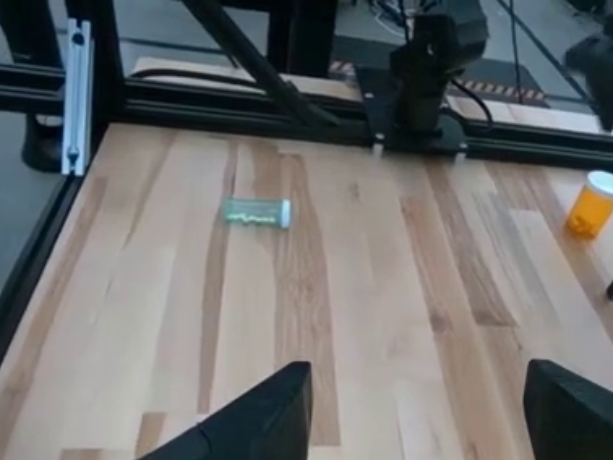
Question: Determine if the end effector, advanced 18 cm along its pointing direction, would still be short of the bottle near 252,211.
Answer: yep

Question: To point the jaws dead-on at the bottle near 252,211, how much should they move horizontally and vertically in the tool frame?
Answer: 130 mm left, 51 mm down

